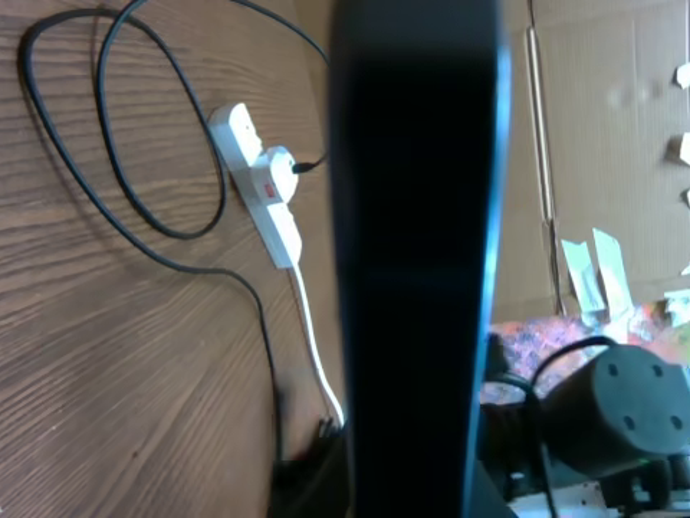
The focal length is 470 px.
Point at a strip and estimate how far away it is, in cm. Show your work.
Position in the image: (581, 272)
Edge pixels: (573, 243), (594, 311)
Apparent size = √((594 - 573)² + (311 - 243)²) = 71 px
True size ≈ 16.8 cm
Depth = focal length · true size / apparent size = 470 · 16.8 / 71 = 111.2 cm
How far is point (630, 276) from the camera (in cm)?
104.2
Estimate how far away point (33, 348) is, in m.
0.246
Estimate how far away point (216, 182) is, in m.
0.476
